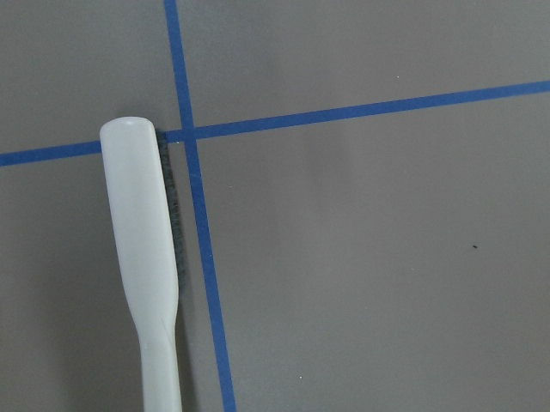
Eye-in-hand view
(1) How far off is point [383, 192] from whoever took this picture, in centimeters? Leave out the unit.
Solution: 34.4
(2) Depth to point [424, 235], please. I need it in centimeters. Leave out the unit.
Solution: 34.7
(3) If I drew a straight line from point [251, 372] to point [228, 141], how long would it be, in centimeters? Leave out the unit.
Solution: 19.5
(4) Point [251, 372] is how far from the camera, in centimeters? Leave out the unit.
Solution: 33.1
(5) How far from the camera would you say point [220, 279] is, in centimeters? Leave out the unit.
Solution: 33.1
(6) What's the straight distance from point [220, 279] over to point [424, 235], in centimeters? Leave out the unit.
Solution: 18.0
